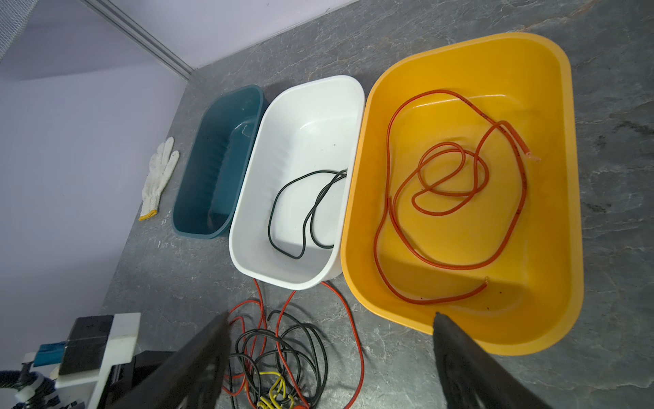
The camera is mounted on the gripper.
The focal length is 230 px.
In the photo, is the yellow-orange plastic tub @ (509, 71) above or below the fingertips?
above
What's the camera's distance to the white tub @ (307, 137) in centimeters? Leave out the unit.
37.1
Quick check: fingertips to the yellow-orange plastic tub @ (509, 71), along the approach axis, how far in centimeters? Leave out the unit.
18.4
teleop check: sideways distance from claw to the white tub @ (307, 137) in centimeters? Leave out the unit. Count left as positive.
+3.3
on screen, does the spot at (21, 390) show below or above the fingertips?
below
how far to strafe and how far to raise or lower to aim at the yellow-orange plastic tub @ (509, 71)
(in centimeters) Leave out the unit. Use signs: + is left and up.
-17.6, +8.9
